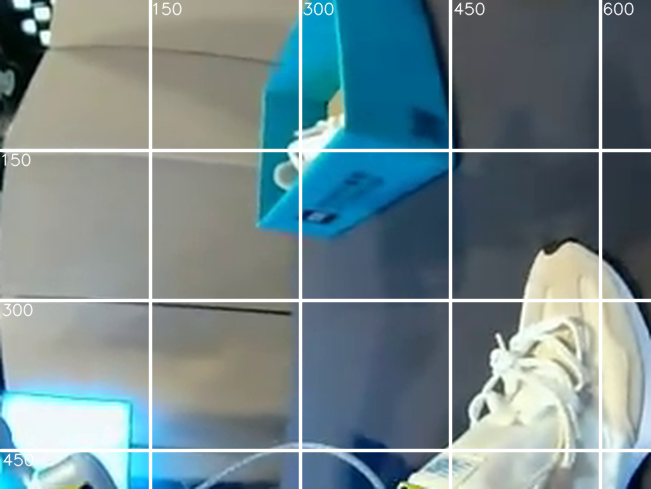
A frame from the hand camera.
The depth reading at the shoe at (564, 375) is 8.3 in.
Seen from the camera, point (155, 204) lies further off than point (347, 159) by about 50.9 in.
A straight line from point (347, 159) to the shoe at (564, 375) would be 12.9 in long.
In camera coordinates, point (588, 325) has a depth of 8.8 in.
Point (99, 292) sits 66.3 in from the camera.
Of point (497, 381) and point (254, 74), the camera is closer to point (497, 381).
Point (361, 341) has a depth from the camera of 24.6 in.
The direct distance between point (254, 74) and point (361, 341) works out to 76.1 in.
